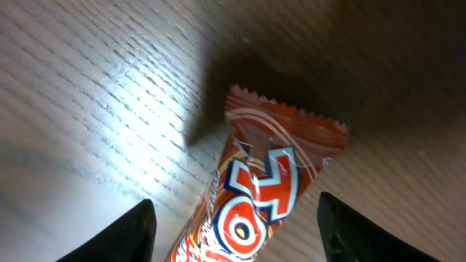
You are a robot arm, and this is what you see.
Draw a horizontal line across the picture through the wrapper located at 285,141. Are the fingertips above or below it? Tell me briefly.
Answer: The fingertips appear below the wrapper located at 285,141 in the picture.
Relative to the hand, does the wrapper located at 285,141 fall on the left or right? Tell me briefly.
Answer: Looks like right.
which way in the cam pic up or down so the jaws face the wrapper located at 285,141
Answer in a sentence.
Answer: Nudge it up.
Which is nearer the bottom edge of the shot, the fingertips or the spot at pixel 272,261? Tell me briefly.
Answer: The spot at pixel 272,261 is nearer the bottom of the shot than the fingertips.
